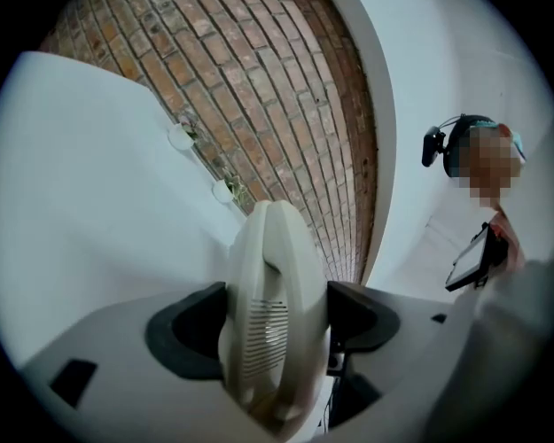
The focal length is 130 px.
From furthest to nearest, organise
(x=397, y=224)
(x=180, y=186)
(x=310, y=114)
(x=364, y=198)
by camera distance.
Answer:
(x=397, y=224) → (x=364, y=198) → (x=310, y=114) → (x=180, y=186)

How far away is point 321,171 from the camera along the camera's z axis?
513mm

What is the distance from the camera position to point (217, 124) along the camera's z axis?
0.308 meters

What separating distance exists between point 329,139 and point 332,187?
0.707ft

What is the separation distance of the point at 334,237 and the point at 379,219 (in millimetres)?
334

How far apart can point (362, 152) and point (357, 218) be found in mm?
427

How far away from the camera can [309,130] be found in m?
0.403

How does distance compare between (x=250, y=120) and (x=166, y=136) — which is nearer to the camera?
(x=166, y=136)

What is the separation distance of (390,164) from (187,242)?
75.8cm

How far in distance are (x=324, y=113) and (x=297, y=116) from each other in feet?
0.366

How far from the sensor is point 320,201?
1.972ft

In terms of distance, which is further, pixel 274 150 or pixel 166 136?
pixel 274 150

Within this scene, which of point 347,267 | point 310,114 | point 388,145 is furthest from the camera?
point 347,267

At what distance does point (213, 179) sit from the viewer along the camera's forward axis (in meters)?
0.369

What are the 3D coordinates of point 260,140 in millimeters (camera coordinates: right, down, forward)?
(-52, -252, 374)

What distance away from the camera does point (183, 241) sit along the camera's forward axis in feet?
0.496

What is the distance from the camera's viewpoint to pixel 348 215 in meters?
0.743

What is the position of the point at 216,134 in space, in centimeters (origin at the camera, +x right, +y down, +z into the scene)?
(-17.3, -25.0, 32.2)

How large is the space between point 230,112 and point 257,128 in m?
0.089

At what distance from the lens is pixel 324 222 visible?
700mm

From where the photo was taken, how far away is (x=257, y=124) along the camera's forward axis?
0.344 m

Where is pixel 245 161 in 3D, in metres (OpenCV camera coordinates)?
(-0.099, -0.191, 0.398)

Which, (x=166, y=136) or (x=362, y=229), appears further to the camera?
(x=362, y=229)
